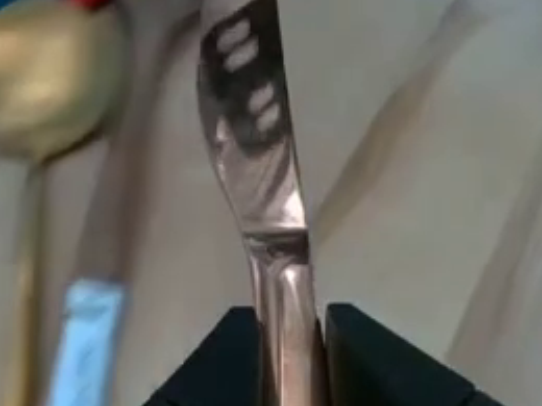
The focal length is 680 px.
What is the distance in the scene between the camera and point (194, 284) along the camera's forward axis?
0.179m

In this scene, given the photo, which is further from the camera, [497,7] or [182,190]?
[497,7]

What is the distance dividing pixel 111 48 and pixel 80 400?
120 mm

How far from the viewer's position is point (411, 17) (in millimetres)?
250

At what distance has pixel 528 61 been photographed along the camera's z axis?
0.235 metres

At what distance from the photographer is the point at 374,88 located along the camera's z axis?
0.226 meters

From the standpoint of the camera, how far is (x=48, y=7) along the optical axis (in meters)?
0.210

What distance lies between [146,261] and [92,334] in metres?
0.026

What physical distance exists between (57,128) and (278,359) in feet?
0.442

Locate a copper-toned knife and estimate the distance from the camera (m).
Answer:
[253, 113], 0.128 m

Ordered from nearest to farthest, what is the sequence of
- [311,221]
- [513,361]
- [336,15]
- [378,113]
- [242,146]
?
[242,146]
[513,361]
[311,221]
[378,113]
[336,15]

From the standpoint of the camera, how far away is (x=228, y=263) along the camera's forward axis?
0.601ft

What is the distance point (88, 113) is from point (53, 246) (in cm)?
4.5

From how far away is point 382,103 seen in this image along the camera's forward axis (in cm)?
22.2

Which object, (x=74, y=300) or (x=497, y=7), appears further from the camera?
(x=497, y=7)

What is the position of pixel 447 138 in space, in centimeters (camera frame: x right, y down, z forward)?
(5.4, -2.0, 21.3)

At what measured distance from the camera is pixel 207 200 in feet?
0.644

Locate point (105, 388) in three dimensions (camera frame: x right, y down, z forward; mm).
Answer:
(-40, 45, 159)
